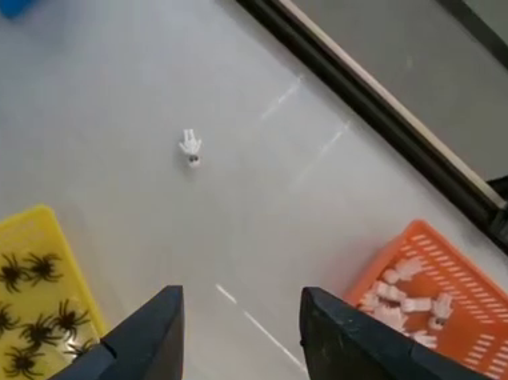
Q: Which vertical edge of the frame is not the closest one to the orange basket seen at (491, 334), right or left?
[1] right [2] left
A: 2
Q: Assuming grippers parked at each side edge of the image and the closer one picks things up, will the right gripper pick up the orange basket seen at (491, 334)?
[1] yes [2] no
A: 1
